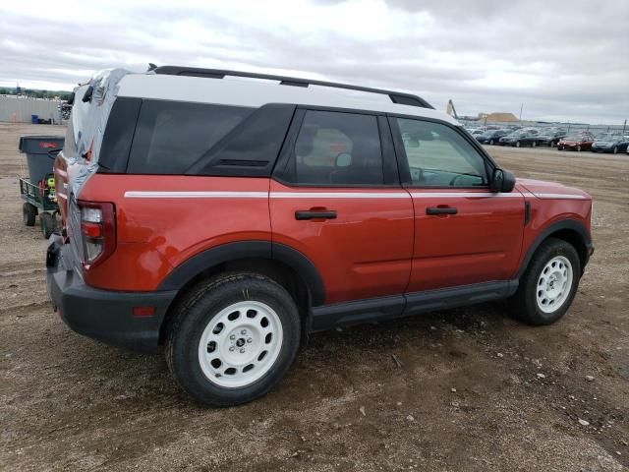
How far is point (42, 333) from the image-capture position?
4059 millimetres

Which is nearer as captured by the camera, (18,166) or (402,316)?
(402,316)

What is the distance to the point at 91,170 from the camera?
2.80 m

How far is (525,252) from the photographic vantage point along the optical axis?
4309mm

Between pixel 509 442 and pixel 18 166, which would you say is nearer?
pixel 509 442

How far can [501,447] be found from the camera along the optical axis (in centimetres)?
293

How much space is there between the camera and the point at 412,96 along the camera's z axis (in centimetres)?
397

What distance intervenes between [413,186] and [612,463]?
2029 millimetres

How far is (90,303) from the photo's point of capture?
9.24ft

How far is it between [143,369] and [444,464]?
6.79ft

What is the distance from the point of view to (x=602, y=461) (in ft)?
9.36

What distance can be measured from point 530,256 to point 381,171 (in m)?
1.69

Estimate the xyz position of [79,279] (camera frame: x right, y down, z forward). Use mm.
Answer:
(-1340, 249, 2957)

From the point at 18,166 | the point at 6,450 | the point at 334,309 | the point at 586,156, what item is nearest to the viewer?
the point at 6,450

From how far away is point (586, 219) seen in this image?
472 centimetres

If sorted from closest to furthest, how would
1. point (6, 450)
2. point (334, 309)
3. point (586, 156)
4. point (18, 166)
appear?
point (6, 450) < point (334, 309) < point (18, 166) < point (586, 156)

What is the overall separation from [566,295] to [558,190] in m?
0.99

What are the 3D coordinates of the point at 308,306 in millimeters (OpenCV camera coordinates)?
(-42, 462, 3412)

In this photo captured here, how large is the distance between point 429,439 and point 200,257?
1664 millimetres

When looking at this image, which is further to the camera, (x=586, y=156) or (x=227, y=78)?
(x=586, y=156)

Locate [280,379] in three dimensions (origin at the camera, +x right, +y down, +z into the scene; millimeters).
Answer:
(-218, 919, 3338)

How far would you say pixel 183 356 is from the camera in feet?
9.66

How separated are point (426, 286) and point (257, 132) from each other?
1.70 meters
